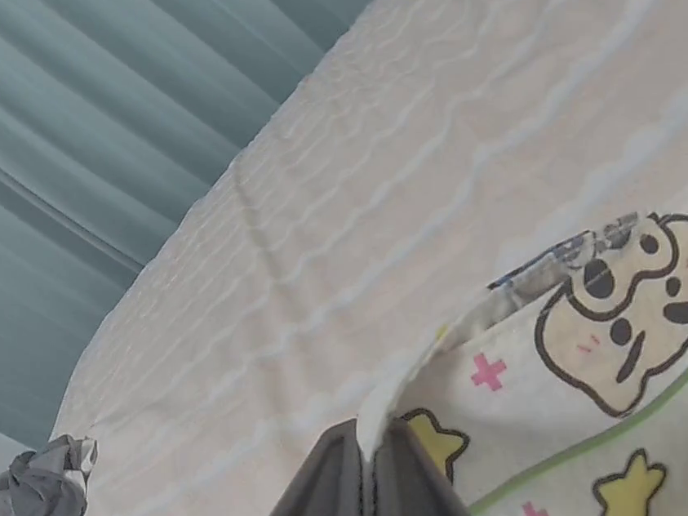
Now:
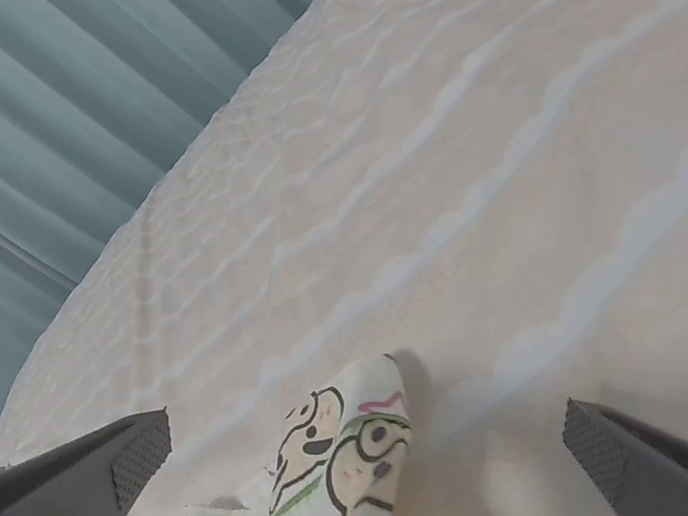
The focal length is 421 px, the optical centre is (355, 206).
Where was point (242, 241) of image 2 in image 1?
[406, 162]
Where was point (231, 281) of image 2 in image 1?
[405, 198]
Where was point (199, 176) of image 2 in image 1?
[303, 132]
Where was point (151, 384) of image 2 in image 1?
[309, 317]
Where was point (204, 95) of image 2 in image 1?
[277, 72]
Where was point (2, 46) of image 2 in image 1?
[70, 24]
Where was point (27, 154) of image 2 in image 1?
[95, 133]
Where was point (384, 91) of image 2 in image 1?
[553, 11]
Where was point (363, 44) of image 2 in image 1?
out of view
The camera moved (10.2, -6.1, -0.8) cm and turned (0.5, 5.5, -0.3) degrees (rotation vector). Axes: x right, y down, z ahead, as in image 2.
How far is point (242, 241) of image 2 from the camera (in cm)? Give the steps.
Match in image 1: (406, 162)
Lens distortion: small
Corrected for the turn = (406, 162) rotated by (-0.5, -5.5, 0.3) degrees = (366, 166)
Disparity in x = 366 − 242 = 124 px
Pixels from centre = 366 − 355 = 11 px
Depth = (focal length × move right − pixels from centre × move ahead) ÷ disparity = (421 × 10.2 − 11 × (-0.8)) ÷ 124 = (4294.2 − (-8.8)) ÷ 124 = 4303 ÷ 124 = 34.7 cm
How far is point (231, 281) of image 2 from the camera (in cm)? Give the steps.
Match in image 1: (405, 198)
Lens distortion: small
Corrected for the turn = (405, 198) rotated by (-0.5, -5.5, 0.3) degrees = (364, 202)
Disparity in x = 364 − 231 = 133 px
Pixels from centre = 364 − 355 = 9 px
Depth = (focal length × move right − pixels from centre × move ahead) ÷ disparity = (421 × 10.2 − 9 × (-0.8)) ÷ 133 = (4294.2 − (-7.2)) ÷ 133 = 4301.4 ÷ 133 = 32.3 cm
